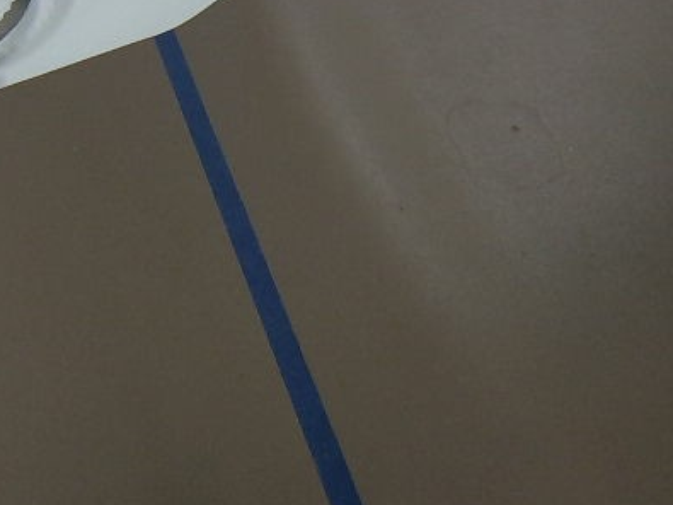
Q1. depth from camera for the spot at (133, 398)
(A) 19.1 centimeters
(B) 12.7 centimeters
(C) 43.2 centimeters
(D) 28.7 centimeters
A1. D

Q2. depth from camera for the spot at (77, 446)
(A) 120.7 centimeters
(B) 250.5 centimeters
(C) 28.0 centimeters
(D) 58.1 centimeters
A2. C

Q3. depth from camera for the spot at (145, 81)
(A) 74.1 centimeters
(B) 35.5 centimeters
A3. B

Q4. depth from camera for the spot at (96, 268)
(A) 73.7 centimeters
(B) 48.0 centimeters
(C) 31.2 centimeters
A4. C

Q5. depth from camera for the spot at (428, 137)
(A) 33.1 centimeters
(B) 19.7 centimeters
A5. A

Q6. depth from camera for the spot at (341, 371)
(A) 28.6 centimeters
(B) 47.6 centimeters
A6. A

